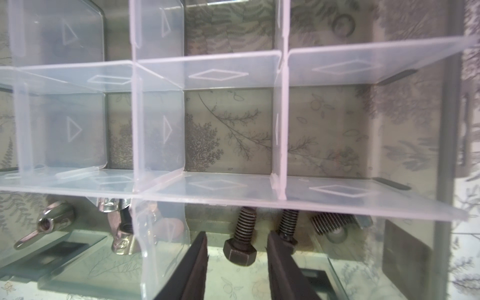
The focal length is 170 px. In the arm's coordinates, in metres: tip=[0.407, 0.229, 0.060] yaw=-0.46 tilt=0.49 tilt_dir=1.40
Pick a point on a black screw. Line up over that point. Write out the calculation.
Black screw: at (239, 250)
Going straight down, the gripper lands at: (241, 219)
Offset right in the picture ≈ -0.001 m
Offset up in the picture ≈ -0.018 m
Picture right, in the arm's axes = (cos(yaw), sin(yaw)) = (cos(-0.46), sin(-0.46)) = (0.896, -0.444)
Picture up, in the arm's axes = (-sin(yaw), cos(yaw)) = (0.444, 0.896)
Move = offset right × picture right + offset up × picture up = -0.001 × (0.896, -0.444) + (-0.018) × (0.444, 0.896) = (-0.009, -0.016) m
Goal = tip + move = (0.407, 0.229) + (-0.009, -0.016) = (0.398, 0.213) m
Distance to move = √((-0.009)² + (-0.016)²) = 0.018 m
Already lined up (within 0.02 m)? 0.018 < 0.02, so yes
